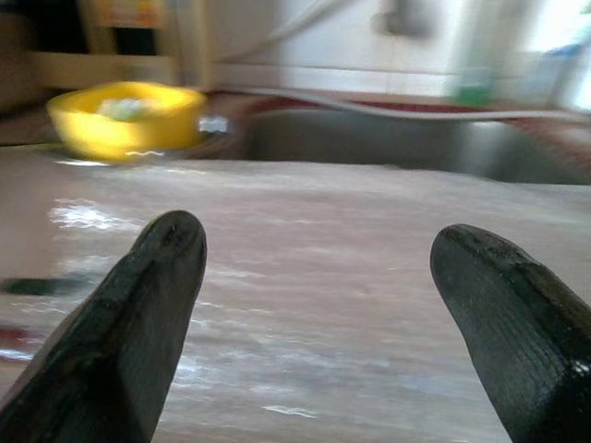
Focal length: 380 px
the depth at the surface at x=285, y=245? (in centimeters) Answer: 21.2cm
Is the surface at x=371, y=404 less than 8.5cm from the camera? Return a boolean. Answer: false
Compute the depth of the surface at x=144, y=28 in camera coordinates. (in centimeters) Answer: 46.1cm
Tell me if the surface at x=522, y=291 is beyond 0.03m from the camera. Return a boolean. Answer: true
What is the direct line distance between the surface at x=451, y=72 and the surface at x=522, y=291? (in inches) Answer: 26.4in
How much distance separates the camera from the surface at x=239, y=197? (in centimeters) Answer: 24.8cm
